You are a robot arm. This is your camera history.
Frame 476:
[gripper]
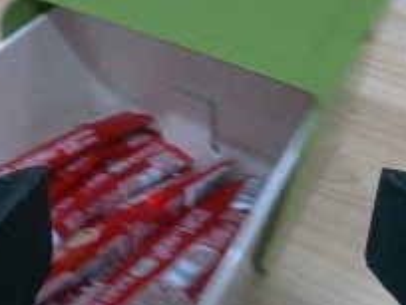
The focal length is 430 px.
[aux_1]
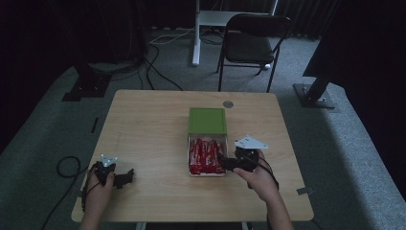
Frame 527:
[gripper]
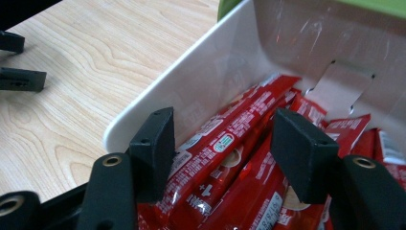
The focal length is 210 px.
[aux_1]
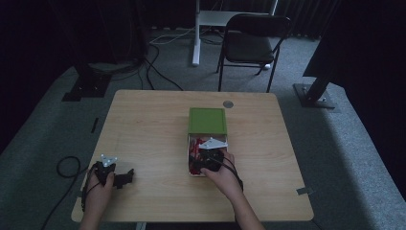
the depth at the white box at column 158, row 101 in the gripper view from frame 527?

The camera sees the white box at column 158, row 101 in the gripper view from frame 527 at a depth of 8.6cm.

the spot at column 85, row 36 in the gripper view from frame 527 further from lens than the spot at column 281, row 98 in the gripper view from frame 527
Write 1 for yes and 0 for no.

1

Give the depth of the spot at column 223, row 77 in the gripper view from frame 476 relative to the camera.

In camera coordinates, the spot at column 223, row 77 in the gripper view from frame 476 has a depth of 19.6cm.

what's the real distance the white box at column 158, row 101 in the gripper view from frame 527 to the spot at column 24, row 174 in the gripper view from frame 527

The estimated distance from the spot at column 24, row 174 in the gripper view from frame 527 to the white box at column 158, row 101 in the gripper view from frame 527 is 18.9cm.

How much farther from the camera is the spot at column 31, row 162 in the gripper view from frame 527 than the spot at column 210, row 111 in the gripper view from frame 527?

The distance from the camera to the spot at column 31, row 162 in the gripper view from frame 527 exceeds that to the spot at column 210, row 111 in the gripper view from frame 527 by 5.8cm.

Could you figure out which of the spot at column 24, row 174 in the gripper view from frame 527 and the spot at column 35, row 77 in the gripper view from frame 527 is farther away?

Seen from the camera, of the spot at column 24, row 174 in the gripper view from frame 527 and the spot at column 35, row 77 in the gripper view from frame 527 the further one is the spot at column 35, row 77 in the gripper view from frame 527.

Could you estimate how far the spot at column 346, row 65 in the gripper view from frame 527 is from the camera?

Measured from the camera, the spot at column 346, row 65 in the gripper view from frame 527 is 13.0cm away.

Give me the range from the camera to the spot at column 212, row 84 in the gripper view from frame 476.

The spot at column 212, row 84 in the gripper view from frame 476 has a depth from the camera of 20.3cm.

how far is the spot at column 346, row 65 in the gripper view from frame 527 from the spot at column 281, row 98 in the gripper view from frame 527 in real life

The direct distance between the spot at column 281, row 98 in the gripper view from frame 527 and the spot at column 346, row 65 in the gripper view from frame 527 works out to 4.3cm.

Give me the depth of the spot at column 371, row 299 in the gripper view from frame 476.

The estimated depth of the spot at column 371, row 299 in the gripper view from frame 476 from the camera is 23.3cm.

